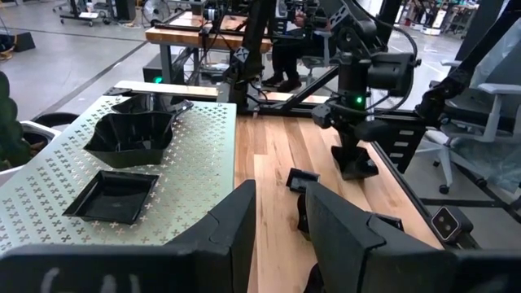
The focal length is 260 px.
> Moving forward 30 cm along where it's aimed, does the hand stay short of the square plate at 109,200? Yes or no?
No
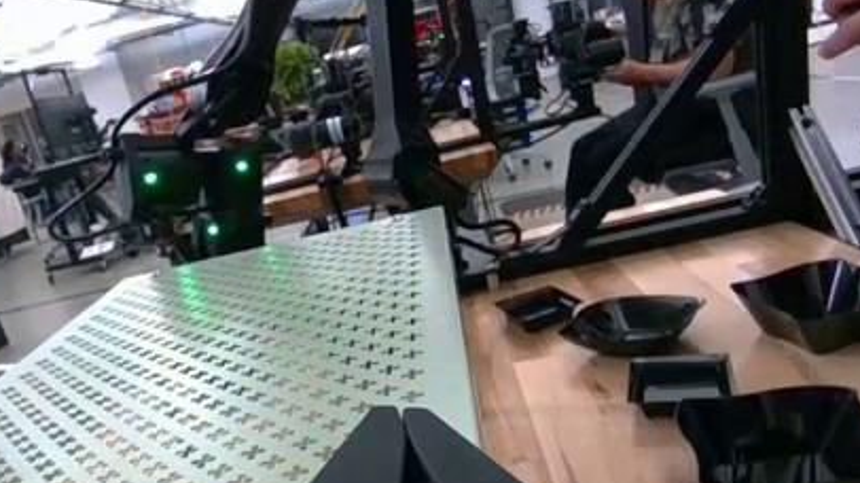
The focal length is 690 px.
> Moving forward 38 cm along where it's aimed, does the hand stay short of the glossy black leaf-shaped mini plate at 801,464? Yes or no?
No
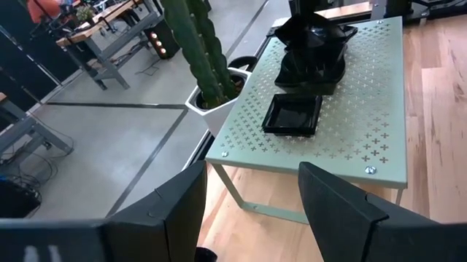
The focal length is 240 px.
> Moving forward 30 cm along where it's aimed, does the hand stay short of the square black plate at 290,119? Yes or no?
No
